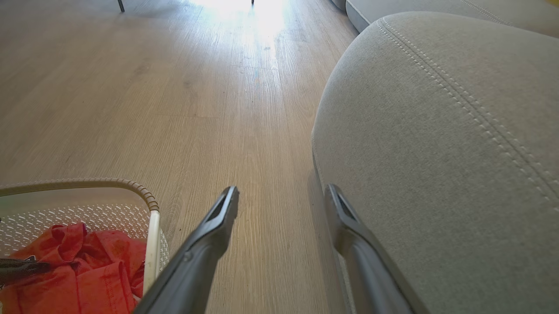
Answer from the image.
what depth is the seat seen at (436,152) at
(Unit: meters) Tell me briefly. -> The depth of the seat seen at (436,152) is 0.164 meters.
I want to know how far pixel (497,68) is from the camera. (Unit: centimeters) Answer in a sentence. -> Seen from the camera, pixel (497,68) lies at a depth of 16.6 centimeters.
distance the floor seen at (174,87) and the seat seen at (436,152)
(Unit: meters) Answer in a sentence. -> The 3D distance between the floor seen at (174,87) and the seat seen at (436,152) comes to 0.690 meters.
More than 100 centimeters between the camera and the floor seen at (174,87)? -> Nope
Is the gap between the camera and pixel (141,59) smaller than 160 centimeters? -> Yep
